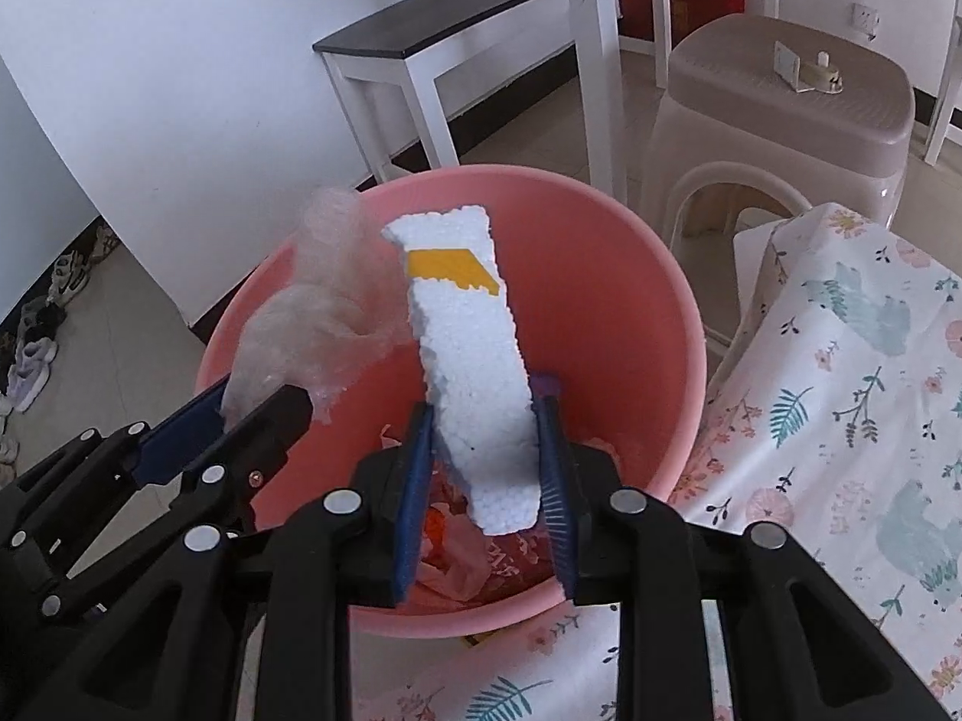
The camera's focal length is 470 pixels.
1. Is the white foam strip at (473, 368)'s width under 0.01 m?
No.
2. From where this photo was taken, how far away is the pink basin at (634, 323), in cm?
20.2 cm.
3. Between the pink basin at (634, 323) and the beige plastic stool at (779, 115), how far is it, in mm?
295 mm.
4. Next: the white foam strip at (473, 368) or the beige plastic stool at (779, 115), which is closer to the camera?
The white foam strip.
